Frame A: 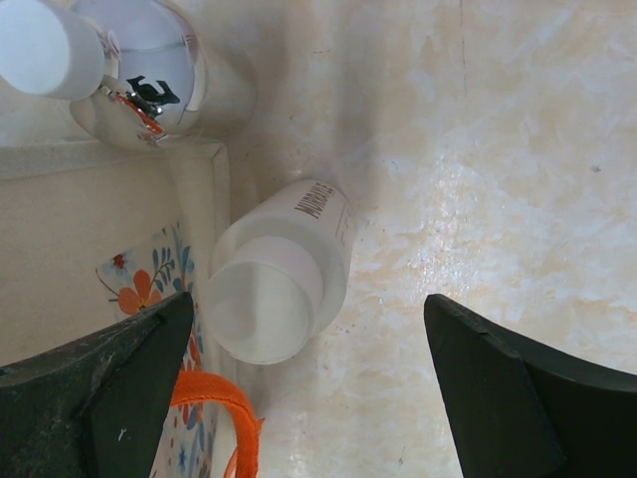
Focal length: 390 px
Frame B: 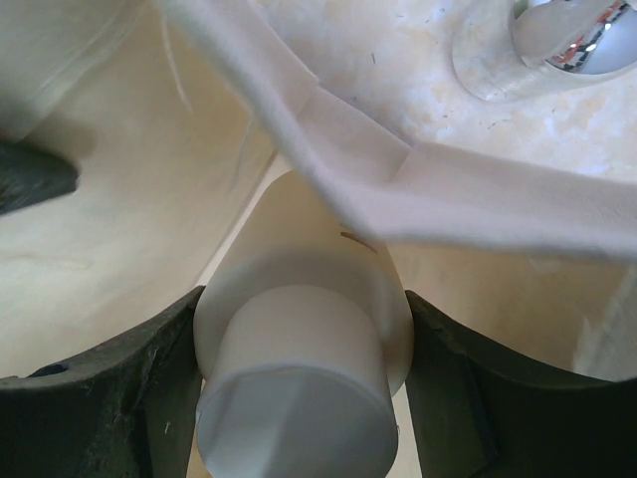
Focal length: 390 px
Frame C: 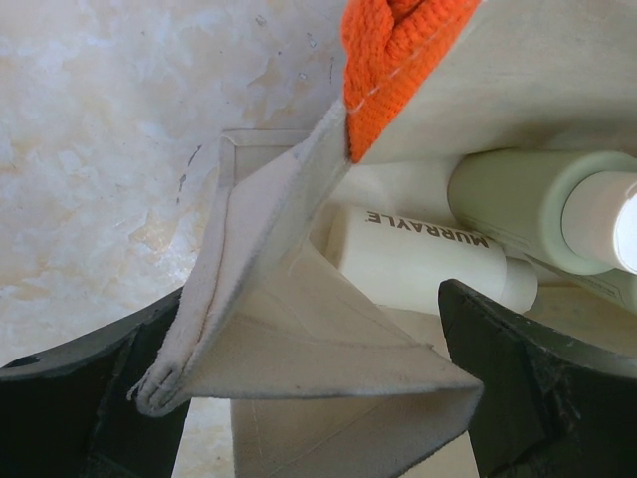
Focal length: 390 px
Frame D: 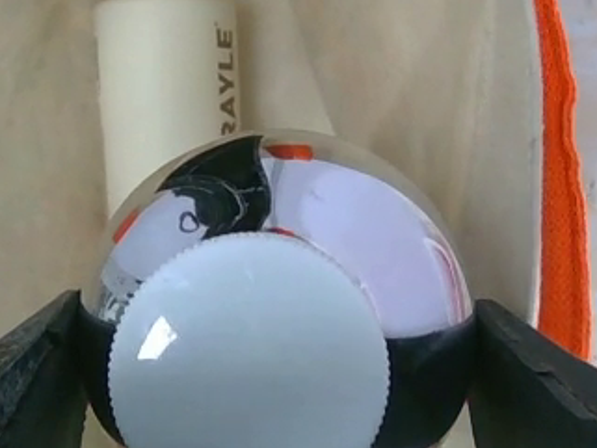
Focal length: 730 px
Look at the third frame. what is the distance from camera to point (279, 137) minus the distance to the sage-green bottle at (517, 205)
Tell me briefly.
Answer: 6.5 cm farther.
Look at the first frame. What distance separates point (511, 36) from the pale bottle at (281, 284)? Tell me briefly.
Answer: approx 23.0 cm
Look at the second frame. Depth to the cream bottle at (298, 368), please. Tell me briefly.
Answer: 8.2 cm, roughly.
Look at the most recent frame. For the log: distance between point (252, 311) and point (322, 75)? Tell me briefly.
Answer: My estimate is 28.0 cm.
